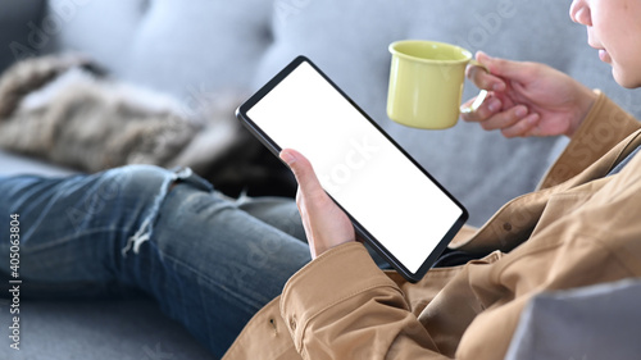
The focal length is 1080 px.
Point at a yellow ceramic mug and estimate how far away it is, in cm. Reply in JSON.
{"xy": [427, 83], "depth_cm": 103.1}
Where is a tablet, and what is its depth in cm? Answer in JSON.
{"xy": [357, 167], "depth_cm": 98.7}
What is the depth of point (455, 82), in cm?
104.0
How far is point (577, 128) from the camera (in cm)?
111.4
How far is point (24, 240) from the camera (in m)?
1.110
